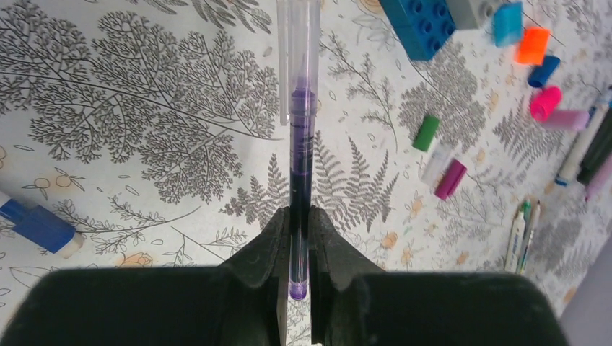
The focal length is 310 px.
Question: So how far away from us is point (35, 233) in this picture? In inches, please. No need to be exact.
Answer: Around 6in.

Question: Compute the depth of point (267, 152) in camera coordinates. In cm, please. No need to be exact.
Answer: Close to 21cm.

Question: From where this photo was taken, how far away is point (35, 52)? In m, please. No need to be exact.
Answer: Maybe 0.14m.

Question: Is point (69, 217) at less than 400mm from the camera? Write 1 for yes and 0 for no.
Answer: 1

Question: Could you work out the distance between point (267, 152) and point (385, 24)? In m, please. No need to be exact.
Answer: That's roughly 0.13m.

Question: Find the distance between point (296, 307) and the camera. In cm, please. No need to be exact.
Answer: I'd estimate 28cm.

